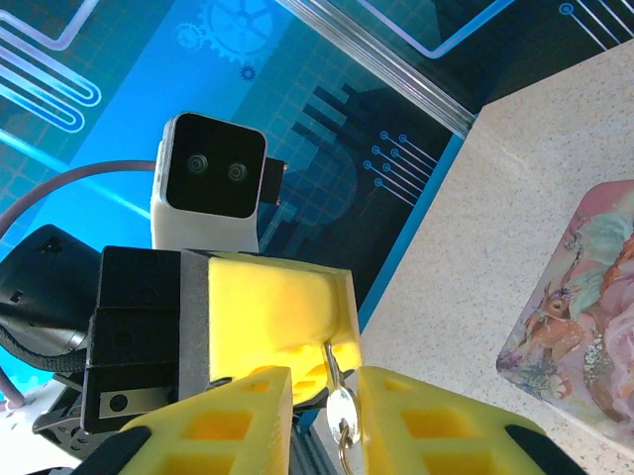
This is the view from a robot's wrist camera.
<question>Can you tell how far the key seen at (340, 406) is from the camera, in cm? Digits only.</question>
<answer>9.6</answer>
<question>Please compute the straight-line distance between point (358, 141) and the key seen at (340, 406). (in cm) Digits only.</question>
<answer>74.8</answer>
<question>At what distance from the camera does point (611, 132) appear, in cm? Digits only.</question>
<answer>44.4</answer>
<question>Could you check which is nearer to the camera, point (600, 161) or point (554, 308)?</question>
<answer>point (554, 308)</answer>
<question>In this picture, how far from the camera is point (423, 33), in cm? Digits only.</question>
<answer>68.3</answer>
<question>Distance between point (146, 223) and point (423, 33) please
(in cm) Digits only.</question>
<answer>60.0</answer>
